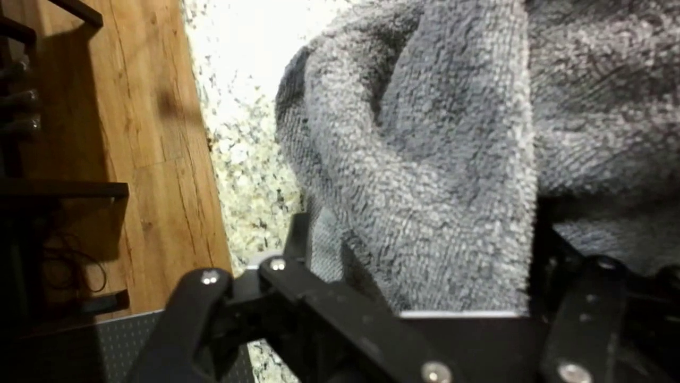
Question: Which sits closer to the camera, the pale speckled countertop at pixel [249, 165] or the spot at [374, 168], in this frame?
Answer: The spot at [374, 168], by the look of it.

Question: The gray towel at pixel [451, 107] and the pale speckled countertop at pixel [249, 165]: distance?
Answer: Looks like 0.149 metres.

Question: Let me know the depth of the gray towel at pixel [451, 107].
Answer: Maybe 0.135 metres.

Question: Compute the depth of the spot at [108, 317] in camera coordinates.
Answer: 1.200 metres or so.

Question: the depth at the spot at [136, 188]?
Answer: Close to 1.191 metres.

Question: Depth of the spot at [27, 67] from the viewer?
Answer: Roughly 1.206 metres.

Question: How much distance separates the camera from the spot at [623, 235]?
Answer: It's roughly 0.121 metres from the lens.

